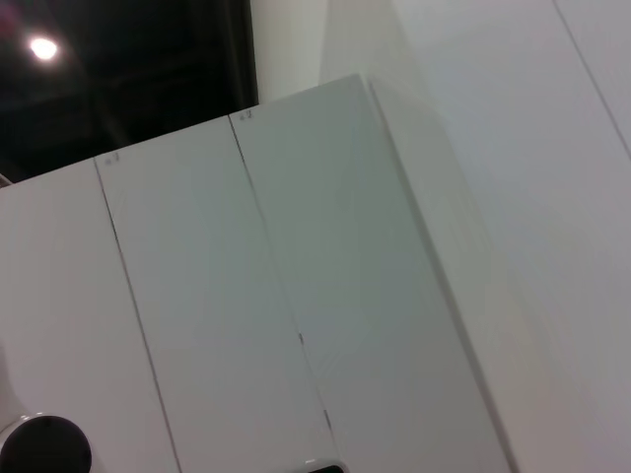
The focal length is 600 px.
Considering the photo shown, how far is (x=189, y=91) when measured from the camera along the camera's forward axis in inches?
175.58

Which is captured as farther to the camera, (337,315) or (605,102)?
(337,315)

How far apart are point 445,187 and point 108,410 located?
2.992 feet

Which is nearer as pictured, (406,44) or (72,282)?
(406,44)

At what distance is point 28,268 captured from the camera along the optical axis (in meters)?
1.47

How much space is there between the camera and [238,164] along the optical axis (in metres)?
1.52

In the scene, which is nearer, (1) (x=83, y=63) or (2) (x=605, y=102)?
(2) (x=605, y=102)

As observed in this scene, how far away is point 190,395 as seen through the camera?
1396mm

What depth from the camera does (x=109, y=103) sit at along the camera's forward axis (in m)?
4.25

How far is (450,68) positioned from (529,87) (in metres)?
0.24

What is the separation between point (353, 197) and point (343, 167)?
8.4 cm

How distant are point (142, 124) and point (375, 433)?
3.74 metres

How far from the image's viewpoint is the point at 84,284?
4.787ft

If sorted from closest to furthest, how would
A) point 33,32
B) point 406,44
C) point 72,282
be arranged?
point 406,44
point 72,282
point 33,32

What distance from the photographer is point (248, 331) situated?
1422 millimetres

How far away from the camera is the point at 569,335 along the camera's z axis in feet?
2.84

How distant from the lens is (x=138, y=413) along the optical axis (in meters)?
1.39

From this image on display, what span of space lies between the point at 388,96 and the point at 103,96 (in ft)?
10.91

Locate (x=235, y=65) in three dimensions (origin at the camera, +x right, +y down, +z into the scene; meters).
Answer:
(-0.493, -0.984, 3.406)

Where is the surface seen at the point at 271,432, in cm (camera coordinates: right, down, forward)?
(-11.5, 44.3, 137.1)

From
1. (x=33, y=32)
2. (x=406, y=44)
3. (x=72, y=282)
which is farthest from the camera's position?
(x=33, y=32)

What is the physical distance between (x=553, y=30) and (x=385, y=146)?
823 millimetres

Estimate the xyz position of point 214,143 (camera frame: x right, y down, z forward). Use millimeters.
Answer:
(-276, -244, 1533)
